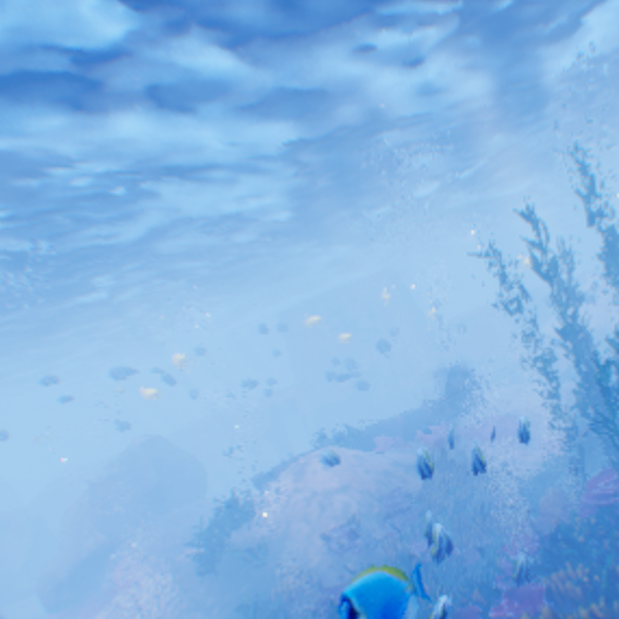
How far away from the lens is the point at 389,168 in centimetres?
2820

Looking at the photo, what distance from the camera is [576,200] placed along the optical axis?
5799 cm

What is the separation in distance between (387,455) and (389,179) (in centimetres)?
1165

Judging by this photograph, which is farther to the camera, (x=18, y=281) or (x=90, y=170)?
(x=18, y=281)

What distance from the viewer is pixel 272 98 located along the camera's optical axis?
18309mm

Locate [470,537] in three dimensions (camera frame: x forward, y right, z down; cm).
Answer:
(1844, 452, 643)

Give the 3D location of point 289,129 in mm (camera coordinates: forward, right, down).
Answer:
(20723, -266, -4797)

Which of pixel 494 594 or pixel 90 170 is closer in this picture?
pixel 494 594

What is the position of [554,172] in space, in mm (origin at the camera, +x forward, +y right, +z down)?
(40779, 14729, -8062)

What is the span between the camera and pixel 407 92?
67.1 feet

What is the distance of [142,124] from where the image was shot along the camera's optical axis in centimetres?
1775

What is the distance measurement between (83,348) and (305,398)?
15209mm

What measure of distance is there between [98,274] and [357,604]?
93.8 feet

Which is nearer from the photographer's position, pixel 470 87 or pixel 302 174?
pixel 470 87

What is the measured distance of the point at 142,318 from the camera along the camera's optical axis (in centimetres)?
4626

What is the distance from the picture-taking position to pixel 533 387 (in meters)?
34.2

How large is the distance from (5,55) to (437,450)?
18.5m

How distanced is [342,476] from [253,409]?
2809cm

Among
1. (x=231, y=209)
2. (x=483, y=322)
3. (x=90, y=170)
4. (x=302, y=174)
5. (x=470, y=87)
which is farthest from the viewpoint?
(x=483, y=322)

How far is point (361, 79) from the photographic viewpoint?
18626 mm

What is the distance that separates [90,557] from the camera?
30362mm

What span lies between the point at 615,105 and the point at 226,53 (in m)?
20.2

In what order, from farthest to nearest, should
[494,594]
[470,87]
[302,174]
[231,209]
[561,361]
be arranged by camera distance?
1. [561,361]
2. [231,209]
3. [302,174]
4. [470,87]
5. [494,594]
